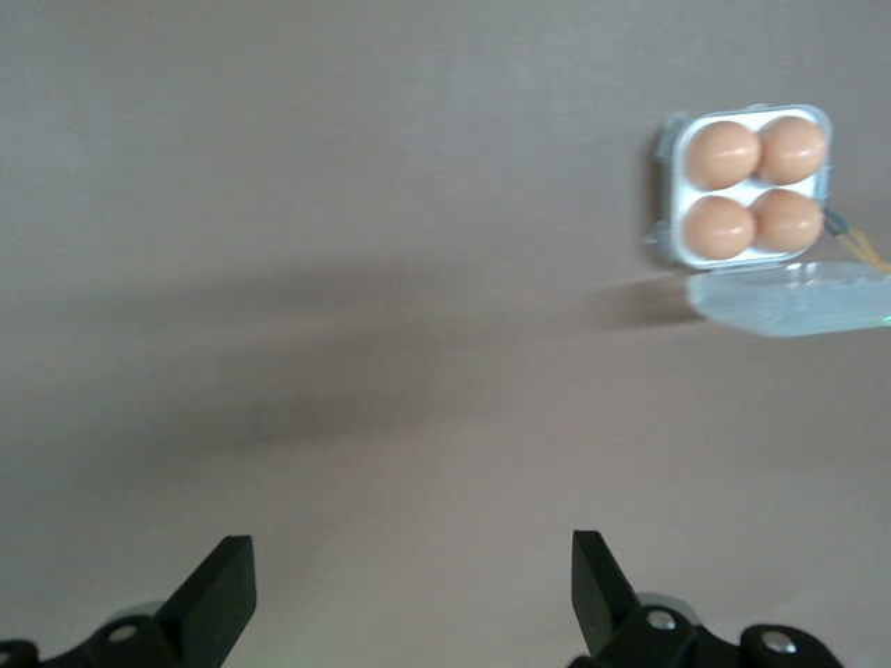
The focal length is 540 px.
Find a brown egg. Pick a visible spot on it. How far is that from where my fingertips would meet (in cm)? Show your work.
Where the fingertips would meet: at (415, 543), depth ≈ 16.4 cm
Brown egg: at (726, 149), depth ≈ 32.9 cm
Forward = object depth − fingertip depth = 32.9 − 16.4 = 16.5 cm
Right of the fingertips ≈ 18.0 cm
Down from the fingertips ≈ -17.9 cm
Distance = √(forward² + right² + down²) = √(16.5² + 18.0² + (-17.9)²) = 30.3 cm
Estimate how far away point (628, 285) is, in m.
0.403
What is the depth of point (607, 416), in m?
0.434
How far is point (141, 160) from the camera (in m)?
0.352
